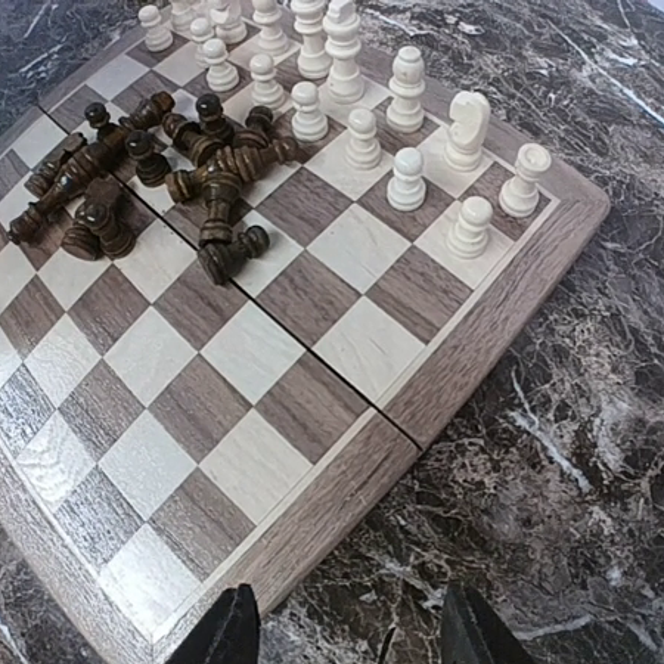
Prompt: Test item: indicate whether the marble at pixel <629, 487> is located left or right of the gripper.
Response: right

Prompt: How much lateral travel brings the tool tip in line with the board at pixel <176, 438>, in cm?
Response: 6.4 to the left

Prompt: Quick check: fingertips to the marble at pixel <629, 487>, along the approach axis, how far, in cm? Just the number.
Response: 8.3

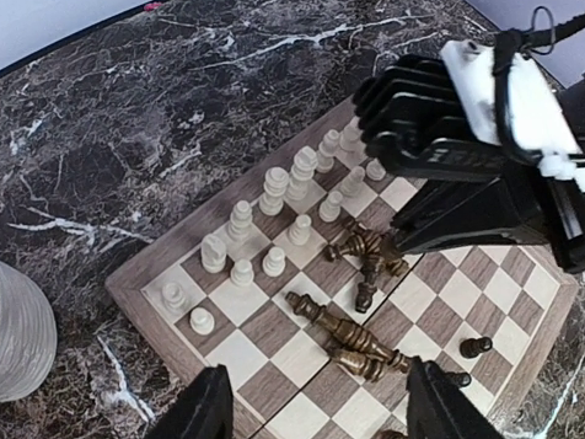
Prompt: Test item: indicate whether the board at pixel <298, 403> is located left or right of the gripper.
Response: left

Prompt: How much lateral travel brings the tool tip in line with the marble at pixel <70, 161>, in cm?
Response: 21.2 to the left

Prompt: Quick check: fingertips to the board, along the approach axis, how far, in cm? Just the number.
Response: 9.5

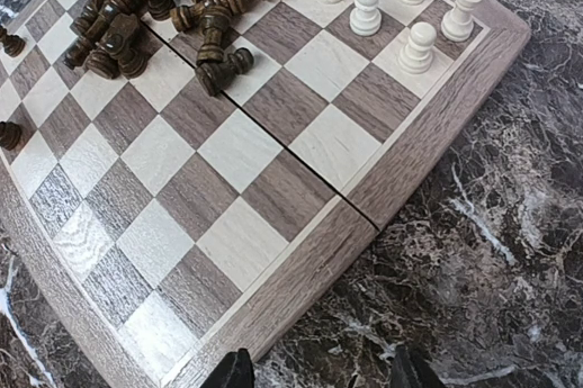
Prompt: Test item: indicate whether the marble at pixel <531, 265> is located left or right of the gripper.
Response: right

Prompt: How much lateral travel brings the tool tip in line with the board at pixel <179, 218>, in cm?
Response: 6.4 to the left

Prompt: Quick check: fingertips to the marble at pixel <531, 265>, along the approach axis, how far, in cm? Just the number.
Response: 7.6

